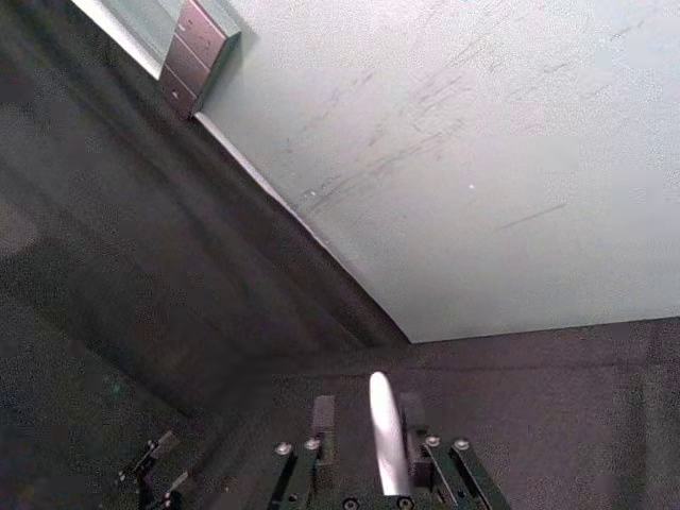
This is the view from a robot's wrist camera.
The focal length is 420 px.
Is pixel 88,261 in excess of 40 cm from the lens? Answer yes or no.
yes
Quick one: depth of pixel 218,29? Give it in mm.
658
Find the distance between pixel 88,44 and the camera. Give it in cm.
79.4
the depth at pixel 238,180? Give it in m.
0.921
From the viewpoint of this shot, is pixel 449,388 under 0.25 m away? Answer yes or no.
no
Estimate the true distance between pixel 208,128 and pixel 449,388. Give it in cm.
72.5
